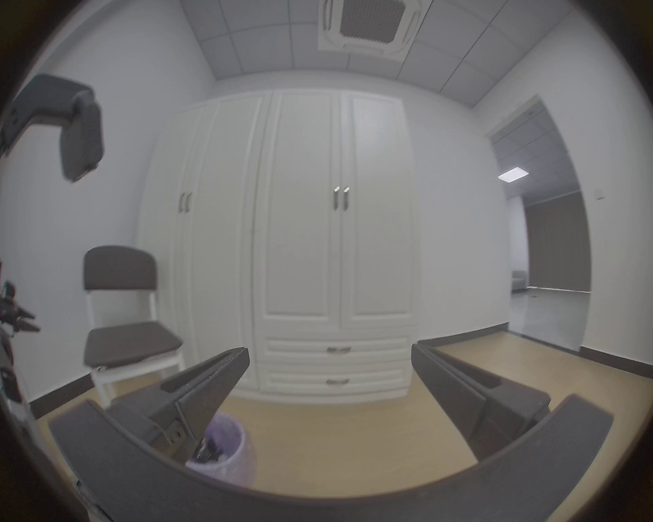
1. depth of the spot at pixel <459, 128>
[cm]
approximately 142.9 cm
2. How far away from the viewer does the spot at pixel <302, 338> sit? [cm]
approximately 76.2 cm
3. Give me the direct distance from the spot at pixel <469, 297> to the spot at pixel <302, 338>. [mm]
approximately 1594 mm
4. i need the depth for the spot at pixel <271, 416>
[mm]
approximately 656 mm
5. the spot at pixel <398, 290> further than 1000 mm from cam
nope
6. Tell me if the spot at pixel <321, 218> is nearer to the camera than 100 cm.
yep
